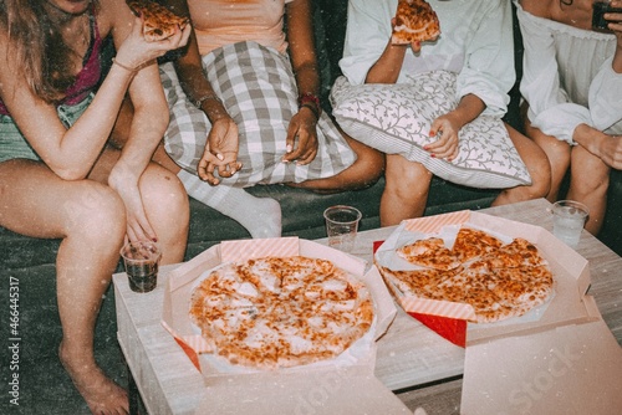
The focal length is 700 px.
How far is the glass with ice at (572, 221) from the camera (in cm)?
179.8
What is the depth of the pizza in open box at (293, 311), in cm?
141.7
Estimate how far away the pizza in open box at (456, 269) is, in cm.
157.4
